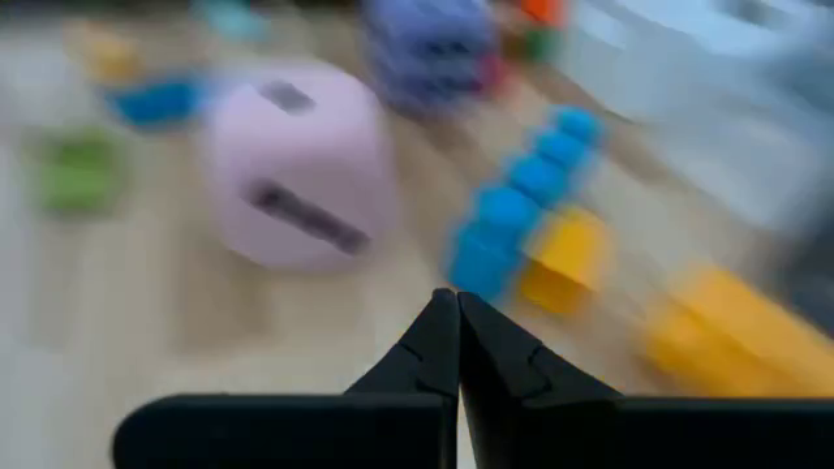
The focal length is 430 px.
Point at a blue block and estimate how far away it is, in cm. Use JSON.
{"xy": [537, 176], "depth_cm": 21.4}
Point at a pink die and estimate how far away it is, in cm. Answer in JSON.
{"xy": [300, 149], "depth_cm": 17.8}
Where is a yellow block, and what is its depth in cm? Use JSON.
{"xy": [571, 249], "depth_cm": 21.5}
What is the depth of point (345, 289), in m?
0.223
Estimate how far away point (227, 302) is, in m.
0.211
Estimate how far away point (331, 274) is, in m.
0.229
